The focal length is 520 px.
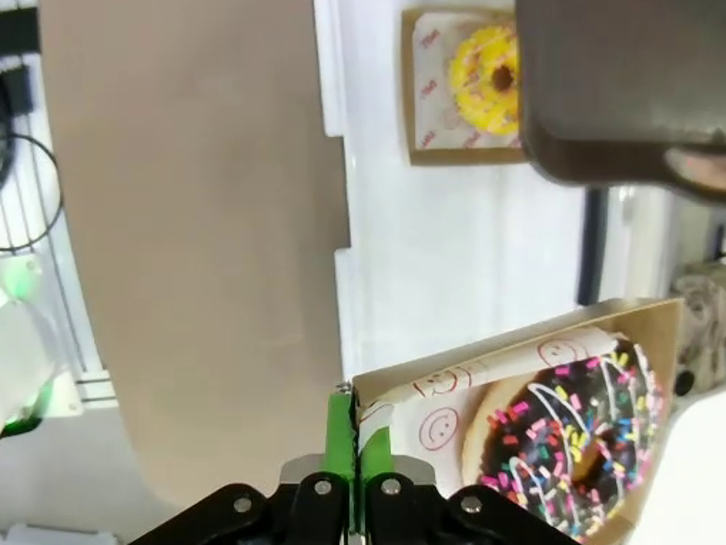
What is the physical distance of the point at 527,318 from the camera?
0.520m

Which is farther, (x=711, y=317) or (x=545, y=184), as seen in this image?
(x=711, y=317)

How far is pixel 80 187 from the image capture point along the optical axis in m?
0.411

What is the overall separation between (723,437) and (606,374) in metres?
0.808

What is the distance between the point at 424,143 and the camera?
442 millimetres

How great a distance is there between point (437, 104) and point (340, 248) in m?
0.156

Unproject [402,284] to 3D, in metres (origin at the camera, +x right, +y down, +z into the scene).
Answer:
(0.037, 0.011, 0.482)

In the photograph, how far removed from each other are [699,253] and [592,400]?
1.880 m

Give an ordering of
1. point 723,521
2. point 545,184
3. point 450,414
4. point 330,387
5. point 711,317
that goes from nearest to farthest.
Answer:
1. point 450,414
2. point 545,184
3. point 330,387
4. point 723,521
5. point 711,317

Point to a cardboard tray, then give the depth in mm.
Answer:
[448, 387], 147 mm

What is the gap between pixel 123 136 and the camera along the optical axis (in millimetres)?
404

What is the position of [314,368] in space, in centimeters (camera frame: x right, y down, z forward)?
(-4.8, 9.6, 51.0)

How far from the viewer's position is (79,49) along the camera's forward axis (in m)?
0.371

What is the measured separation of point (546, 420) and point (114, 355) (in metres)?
0.436

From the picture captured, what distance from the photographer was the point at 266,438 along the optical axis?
0.530 m

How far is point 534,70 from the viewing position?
24.6 cm

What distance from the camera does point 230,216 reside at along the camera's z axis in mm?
445

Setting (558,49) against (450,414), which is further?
(558,49)
